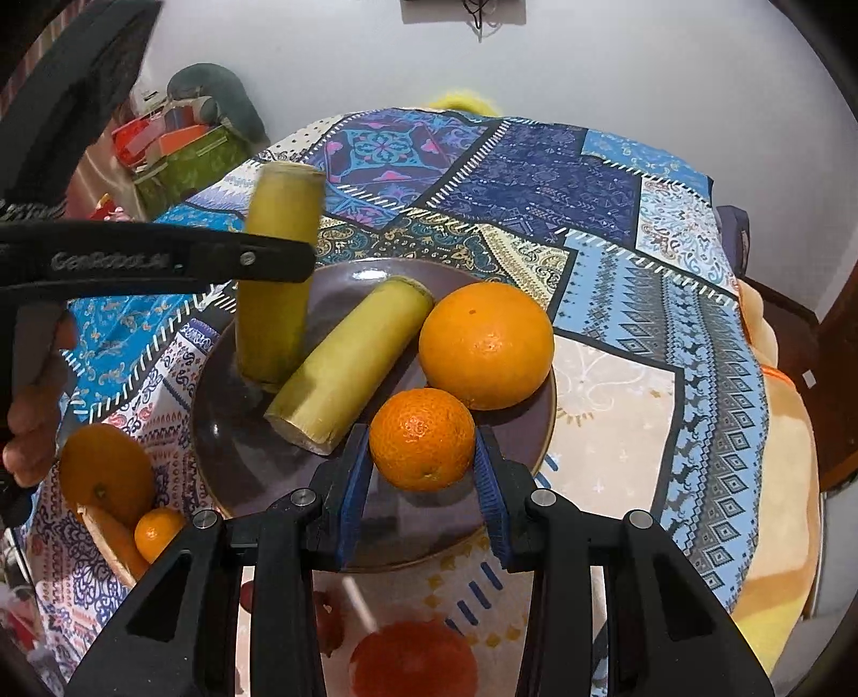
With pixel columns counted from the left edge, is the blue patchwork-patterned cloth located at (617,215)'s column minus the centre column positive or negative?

Positive.

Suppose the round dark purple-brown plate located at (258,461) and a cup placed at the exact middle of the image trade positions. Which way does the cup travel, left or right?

Left.

